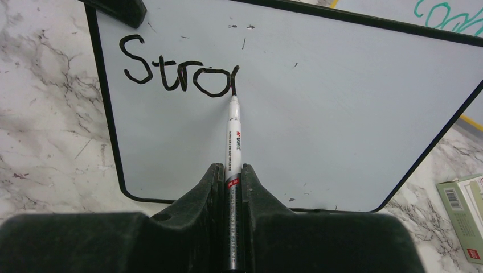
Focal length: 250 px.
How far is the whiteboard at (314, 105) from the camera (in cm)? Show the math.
Actual size: about 30.4 cm
Edges: (103, 94), (459, 113)
Size in the image = sqrt((459 - 103)^2 + (113 - 94)^2) = 357 px
Depth = focal length * actual size / size in the image = 250 * 30.4 / 357 = 21.3 cm
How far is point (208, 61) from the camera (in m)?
0.180
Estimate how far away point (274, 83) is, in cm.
19.4
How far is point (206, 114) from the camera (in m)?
0.207
